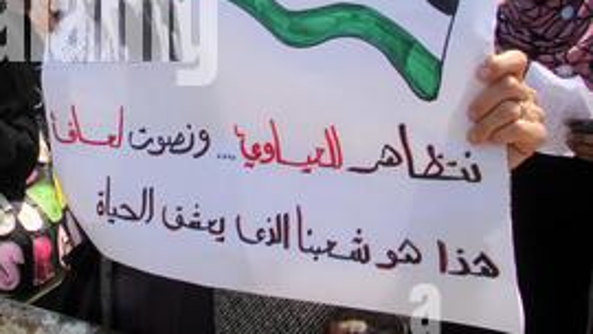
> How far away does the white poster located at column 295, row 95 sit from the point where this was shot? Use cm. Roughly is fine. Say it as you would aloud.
one hundred ninety-nine centimetres
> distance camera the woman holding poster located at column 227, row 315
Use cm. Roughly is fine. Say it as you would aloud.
two hundred seven centimetres
